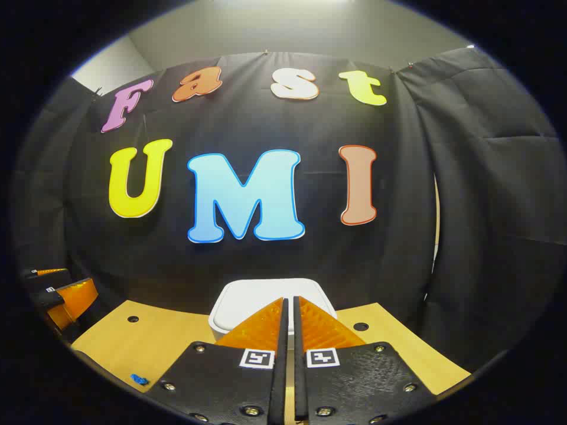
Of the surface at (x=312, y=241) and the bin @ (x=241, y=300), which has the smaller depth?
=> the bin @ (x=241, y=300)
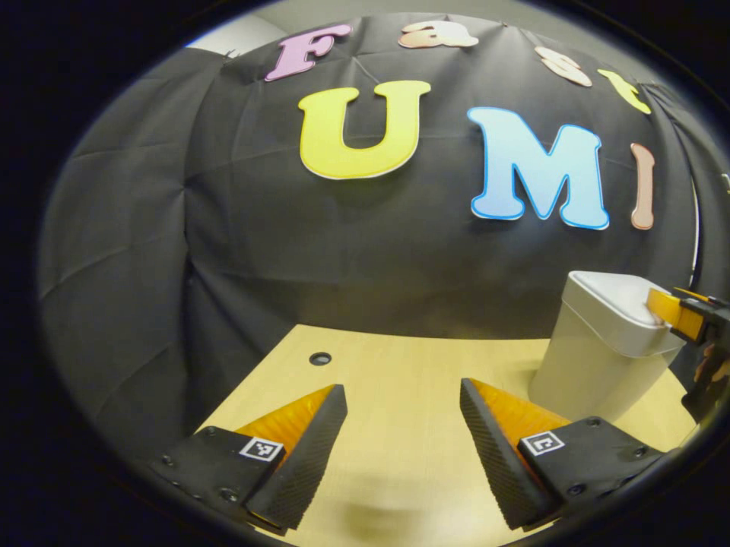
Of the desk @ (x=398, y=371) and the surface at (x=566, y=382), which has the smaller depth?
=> the surface at (x=566, y=382)
